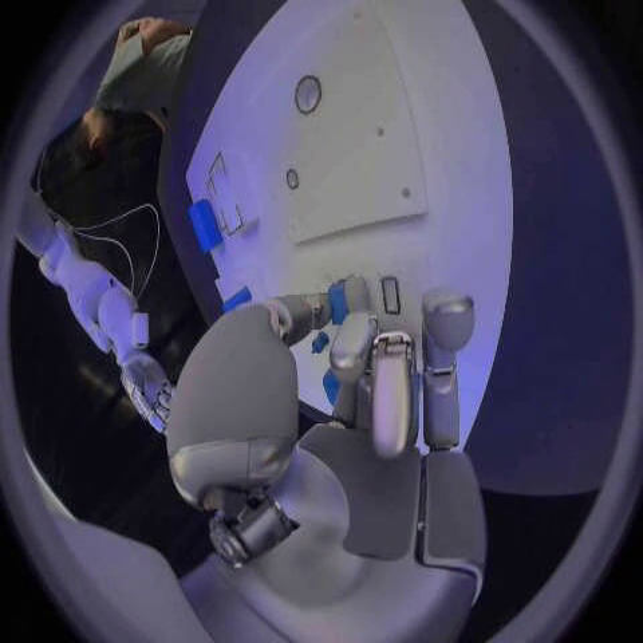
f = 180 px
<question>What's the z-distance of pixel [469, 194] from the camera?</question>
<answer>Roughly 7.1 cm from the viewpoint.</answer>
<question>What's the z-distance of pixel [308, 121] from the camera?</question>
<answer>Roughly 9.4 cm from the viewpoint.</answer>
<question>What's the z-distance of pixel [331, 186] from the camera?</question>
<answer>Roughly 10.9 cm from the viewpoint.</answer>
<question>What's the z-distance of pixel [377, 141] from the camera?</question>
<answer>Roughly 8.1 cm from the viewpoint.</answer>
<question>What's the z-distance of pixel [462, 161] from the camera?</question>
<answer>Roughly 6.5 cm from the viewpoint.</answer>
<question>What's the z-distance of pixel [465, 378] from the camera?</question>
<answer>Roughly 11.7 cm from the viewpoint.</answer>
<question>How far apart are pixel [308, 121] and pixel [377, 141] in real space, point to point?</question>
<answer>The distance is about 5.1 cm.</answer>
